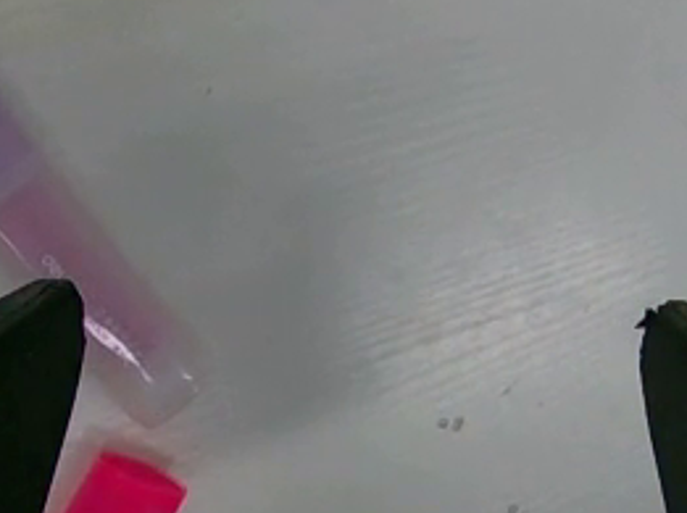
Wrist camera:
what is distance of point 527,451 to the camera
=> roughly 0.332 meters
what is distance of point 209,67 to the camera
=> roughly 0.269 meters
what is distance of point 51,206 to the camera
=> roughly 0.249 meters
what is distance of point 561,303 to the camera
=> roughly 0.326 meters
